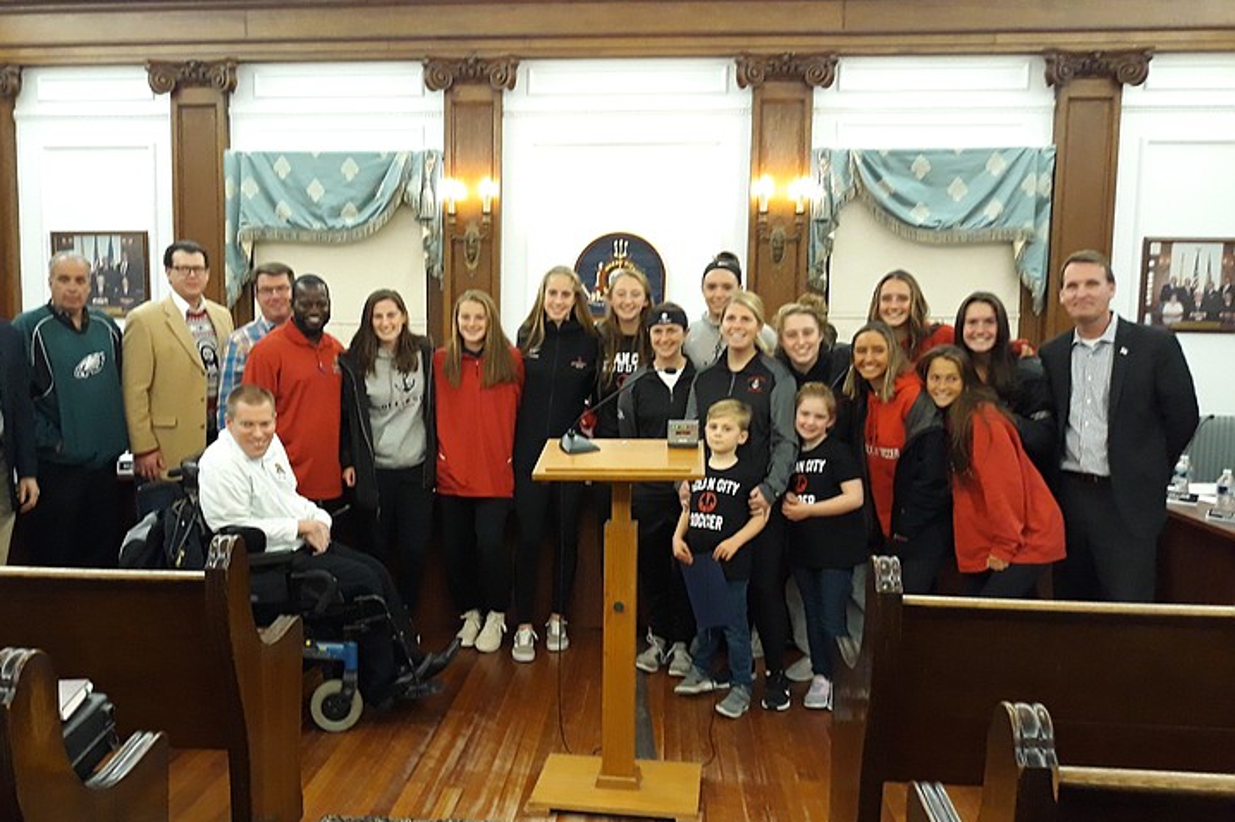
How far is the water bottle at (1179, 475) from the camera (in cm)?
477.7
